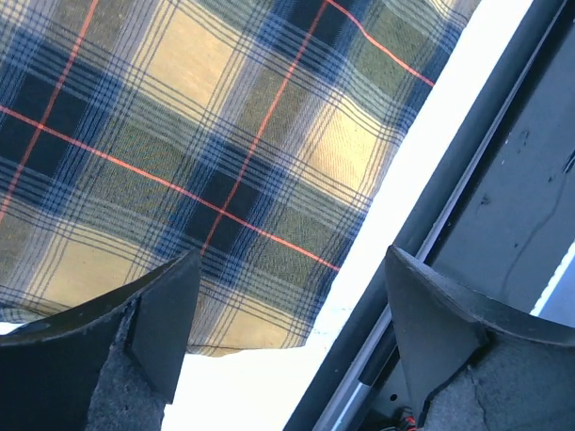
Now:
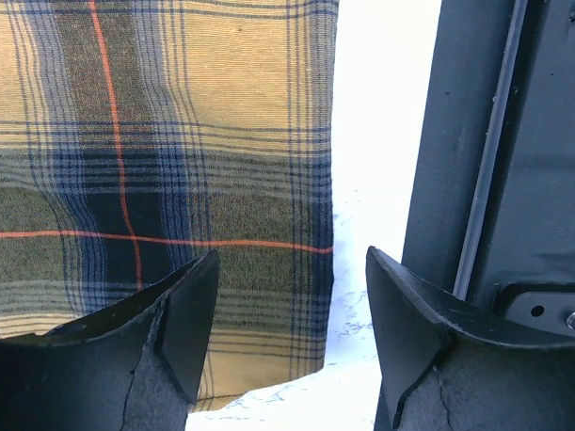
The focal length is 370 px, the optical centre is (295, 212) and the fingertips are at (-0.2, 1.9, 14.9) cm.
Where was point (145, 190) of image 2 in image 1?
[252, 185]
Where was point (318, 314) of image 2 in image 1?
[315, 308]
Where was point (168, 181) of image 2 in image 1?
[268, 187]
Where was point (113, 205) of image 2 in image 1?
[227, 185]
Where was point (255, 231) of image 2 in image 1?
[301, 240]
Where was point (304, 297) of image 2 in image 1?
[310, 294]
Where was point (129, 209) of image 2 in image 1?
[236, 192]
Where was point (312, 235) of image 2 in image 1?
[334, 257]
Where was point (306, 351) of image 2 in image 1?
[299, 330]
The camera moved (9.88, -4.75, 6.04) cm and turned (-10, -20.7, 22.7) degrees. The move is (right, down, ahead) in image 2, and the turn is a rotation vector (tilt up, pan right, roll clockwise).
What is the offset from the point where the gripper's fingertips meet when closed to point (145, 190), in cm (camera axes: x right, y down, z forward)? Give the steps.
In image 1: (252, 185)
Lens distortion: small
Without the rotation = (252, 185) rotated by (10, 20.7, -22.7) degrees = (364, 111)
Shift in x = 364 - 145 = 219 px
Pixels from centre = 364 - 295 = 69 px
Depth = (focal length * move right - pixels from centre * move ahead) / shift = (370 * 9.88 - 69 * 6.04) / 219 = (3655.6 - 416.76) / 219 = 3238.84 / 219 = 14.8 cm
Right of the camera = (x - centre x) * depth / focal length = (145 - 295) * 14.8 / 370 = -6.0 cm
Down from the camera = (y - centre y) * depth / focal length = (190 - 212) * 14.8 / 370 = -0.9 cm
Offset = (right, down, depth) - fingertips = (-6.0, -0.9, 14.8) - (-0.2, 1.9, 14.9) = (-5.8, -2.8, -0.1) cm
If I closed now, would that point be between the fingertips? no
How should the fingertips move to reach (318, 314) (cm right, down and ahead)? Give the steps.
In image 1: (315, 308)
Lens distortion: small
Without the rotation = (315, 308) rotated by (10, 20.7, -22.7) degrees = (479, 205)
Shift in x = 479 - 318 = 161 px
Pixels from centre = 479 - 295 = 184 px
Depth = (focal length * move right - pixels from centre * move ahead) / shift = (370 * 9.88 - 184 * 6.04) / 161 = (3655.6 - 1111.36) / 161 = 2544.24 / 161 = 15.8 cm
Right of the camera = (x - centre x) * depth / focal length = (318 - 295) * 15.8 / 370 = 1.0 cm
Down from the camera = (y - centre y) * depth / focal length = (314 - 212) * 15.8 / 370 = 4.4 cm
Offset = (right, down, depth) - fingertips = (1.0, 4.4, 15.8) - (-0.2, 1.9, 14.9) = (1.2, 2.5, 0.9) cm
If I closed now, would that point be between the fingertips? no
